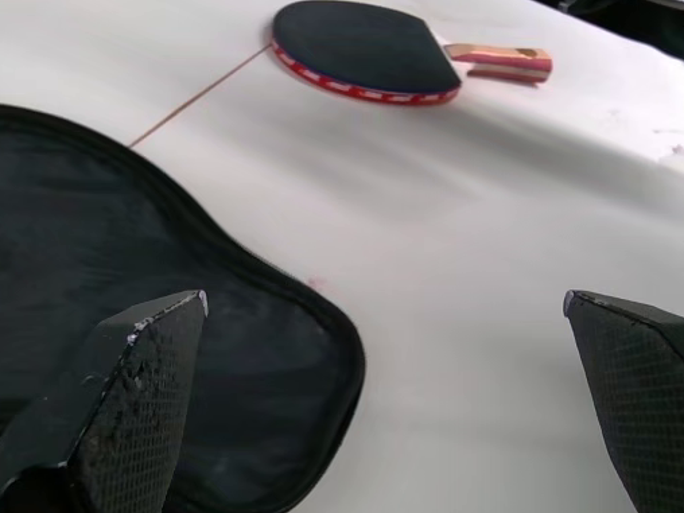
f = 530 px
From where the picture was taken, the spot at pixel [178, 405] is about 0.086 m away.
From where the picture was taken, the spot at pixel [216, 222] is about 0.267 m away.
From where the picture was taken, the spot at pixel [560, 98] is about 0.494 m away.
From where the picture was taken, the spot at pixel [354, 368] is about 0.236 m away.
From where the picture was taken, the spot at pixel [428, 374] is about 0.249 m away.
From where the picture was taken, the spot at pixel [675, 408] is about 0.070 m away.
